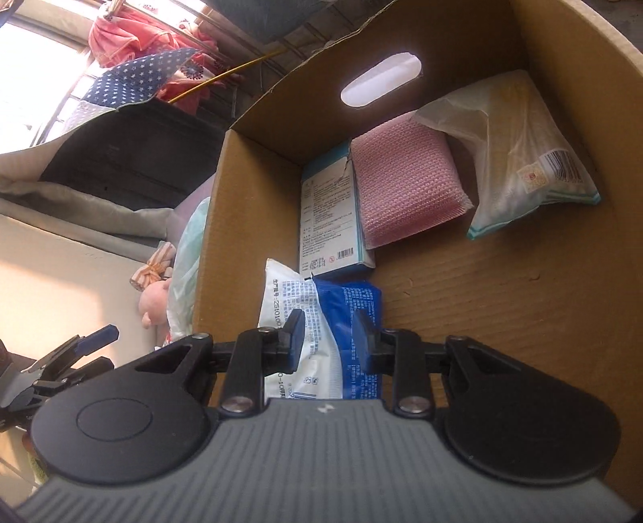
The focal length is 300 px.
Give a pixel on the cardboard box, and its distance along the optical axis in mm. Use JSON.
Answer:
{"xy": [523, 302], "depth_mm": 157}

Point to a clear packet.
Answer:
(523, 161)

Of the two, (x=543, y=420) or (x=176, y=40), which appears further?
(x=176, y=40)

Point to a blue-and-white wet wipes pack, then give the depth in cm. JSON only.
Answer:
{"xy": [326, 306], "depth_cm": 20.8}

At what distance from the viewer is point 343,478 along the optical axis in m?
0.038

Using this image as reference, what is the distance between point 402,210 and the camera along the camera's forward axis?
0.205 metres

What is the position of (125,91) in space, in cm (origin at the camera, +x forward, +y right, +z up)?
(64.2, -59.4, 46.1)

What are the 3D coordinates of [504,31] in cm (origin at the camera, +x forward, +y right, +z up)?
(15.6, 13.8, 16.9)

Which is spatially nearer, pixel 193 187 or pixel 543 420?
pixel 543 420

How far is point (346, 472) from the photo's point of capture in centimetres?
3.9

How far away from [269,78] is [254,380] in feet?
5.451

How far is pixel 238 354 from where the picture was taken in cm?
8.0

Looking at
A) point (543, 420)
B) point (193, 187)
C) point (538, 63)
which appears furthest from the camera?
point (193, 187)

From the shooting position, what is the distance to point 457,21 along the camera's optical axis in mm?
162

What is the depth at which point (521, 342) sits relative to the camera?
15.1cm

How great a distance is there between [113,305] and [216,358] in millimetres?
683

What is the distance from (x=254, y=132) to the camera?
0.913 feet

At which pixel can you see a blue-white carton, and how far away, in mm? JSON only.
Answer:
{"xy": [328, 217], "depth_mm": 271}

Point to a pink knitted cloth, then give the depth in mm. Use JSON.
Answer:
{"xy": [406, 181], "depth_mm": 205}

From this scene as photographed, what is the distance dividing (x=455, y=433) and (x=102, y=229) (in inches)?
31.45

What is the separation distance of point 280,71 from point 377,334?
166.2 cm

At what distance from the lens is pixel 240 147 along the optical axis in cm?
26.9
